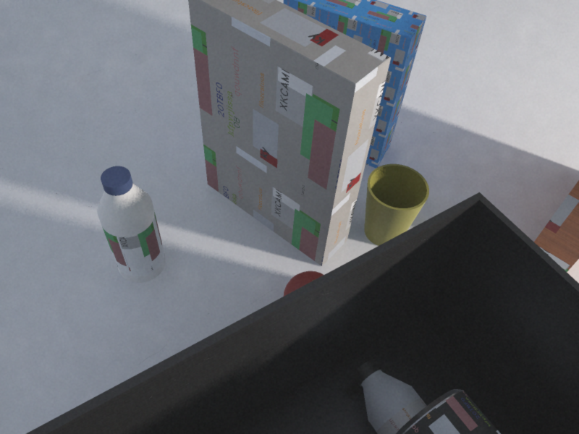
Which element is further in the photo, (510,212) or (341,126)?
(510,212)

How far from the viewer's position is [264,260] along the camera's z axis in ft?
2.222

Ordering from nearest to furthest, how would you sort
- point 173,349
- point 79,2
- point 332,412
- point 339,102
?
point 339,102 → point 332,412 → point 173,349 → point 79,2

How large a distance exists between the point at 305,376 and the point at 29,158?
518 millimetres

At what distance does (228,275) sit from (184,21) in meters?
0.579

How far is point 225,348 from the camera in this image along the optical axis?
15.24 inches

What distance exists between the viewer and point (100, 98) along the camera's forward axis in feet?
2.807

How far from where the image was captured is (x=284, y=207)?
0.649m

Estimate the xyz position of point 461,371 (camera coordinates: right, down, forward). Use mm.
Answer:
(196, 176, 595)

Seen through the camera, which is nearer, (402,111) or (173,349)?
(173,349)

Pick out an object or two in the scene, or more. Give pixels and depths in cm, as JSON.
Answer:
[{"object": "cup", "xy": [395, 194], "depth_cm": 69.8}, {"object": "bottle", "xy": [386, 398], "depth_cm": 51.7}, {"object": "box", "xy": [285, 116], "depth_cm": 54.0}]

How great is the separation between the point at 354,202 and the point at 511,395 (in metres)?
0.269

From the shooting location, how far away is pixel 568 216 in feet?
2.083

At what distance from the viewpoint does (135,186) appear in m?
0.563

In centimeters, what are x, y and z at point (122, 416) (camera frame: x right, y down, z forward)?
(-11.8, 14.1, 37.1)

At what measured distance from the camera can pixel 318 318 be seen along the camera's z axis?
45.2 centimetres

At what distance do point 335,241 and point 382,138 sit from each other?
0.588ft

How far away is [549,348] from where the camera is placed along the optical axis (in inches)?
18.38
